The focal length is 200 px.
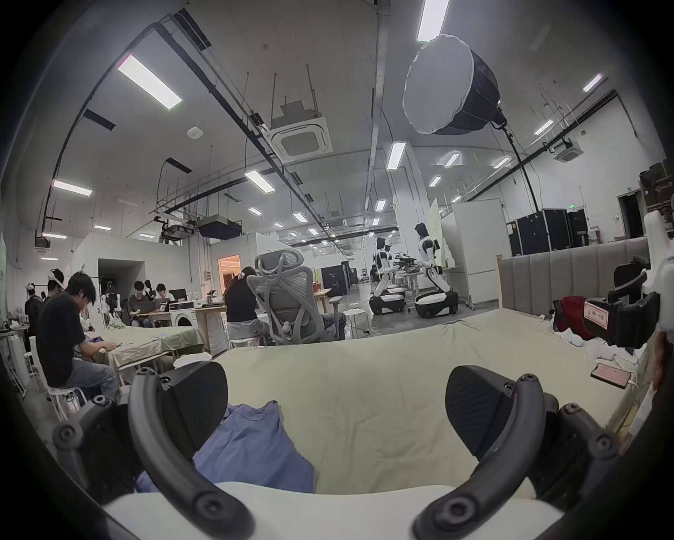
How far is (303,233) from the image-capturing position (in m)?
8.161

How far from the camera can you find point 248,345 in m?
1.587

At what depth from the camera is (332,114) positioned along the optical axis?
4169 mm

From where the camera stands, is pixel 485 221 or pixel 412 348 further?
pixel 485 221

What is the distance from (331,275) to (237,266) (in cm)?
354.2

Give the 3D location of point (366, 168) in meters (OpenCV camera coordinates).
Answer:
(1.067, -3.739, 6.660)

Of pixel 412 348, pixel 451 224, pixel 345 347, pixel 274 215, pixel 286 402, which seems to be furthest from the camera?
pixel 274 215

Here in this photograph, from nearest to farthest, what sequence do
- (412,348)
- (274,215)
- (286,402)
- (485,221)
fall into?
(286,402)
(412,348)
(485,221)
(274,215)

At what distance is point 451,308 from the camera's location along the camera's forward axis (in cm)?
276.8

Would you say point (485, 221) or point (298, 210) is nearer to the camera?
point (485, 221)

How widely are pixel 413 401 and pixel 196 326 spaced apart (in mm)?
2674

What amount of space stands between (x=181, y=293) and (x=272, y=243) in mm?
3880

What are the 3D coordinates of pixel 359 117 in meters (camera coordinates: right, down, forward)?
(0.591, -4.085, 4.303)

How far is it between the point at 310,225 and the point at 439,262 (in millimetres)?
5995

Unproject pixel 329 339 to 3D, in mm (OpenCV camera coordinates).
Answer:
(-62, 558, 1554)

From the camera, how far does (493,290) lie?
270.6 cm

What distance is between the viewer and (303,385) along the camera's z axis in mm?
702

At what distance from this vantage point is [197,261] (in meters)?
6.305

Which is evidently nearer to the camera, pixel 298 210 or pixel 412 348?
pixel 412 348

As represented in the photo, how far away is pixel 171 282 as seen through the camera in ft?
17.726

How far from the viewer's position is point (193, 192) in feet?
18.635

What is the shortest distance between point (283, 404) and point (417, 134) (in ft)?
23.783

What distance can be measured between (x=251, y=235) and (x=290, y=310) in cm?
619.6
